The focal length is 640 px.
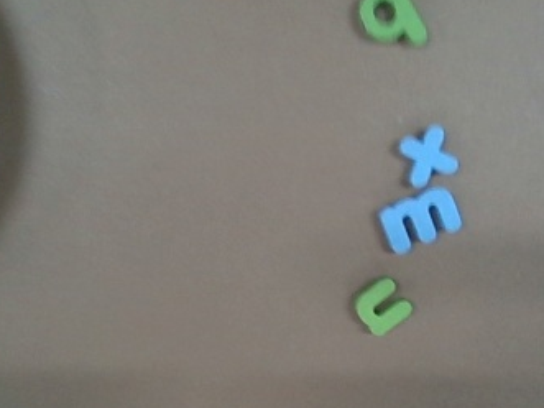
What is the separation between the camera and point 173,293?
32.0 centimetres

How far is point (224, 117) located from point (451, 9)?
0.12 metres

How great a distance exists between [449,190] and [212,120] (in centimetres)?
12.2

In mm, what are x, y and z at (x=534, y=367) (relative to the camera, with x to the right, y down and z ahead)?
(140, 87, 329)

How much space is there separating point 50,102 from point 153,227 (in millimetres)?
77

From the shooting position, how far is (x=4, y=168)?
313 millimetres

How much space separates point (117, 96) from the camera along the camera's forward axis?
31.3 centimetres

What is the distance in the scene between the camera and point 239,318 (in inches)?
12.70

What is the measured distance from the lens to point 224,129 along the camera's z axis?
316 mm

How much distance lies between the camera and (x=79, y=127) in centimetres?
31.3

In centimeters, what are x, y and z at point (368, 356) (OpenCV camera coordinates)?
(5.1, 7.9, 32.6)

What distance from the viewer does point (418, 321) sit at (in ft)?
1.07

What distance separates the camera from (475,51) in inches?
12.54

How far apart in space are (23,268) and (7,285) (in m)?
0.01

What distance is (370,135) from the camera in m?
0.32

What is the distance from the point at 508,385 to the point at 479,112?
0.14m

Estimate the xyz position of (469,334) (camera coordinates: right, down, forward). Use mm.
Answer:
(103, 68, 327)

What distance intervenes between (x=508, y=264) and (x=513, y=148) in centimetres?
5.8
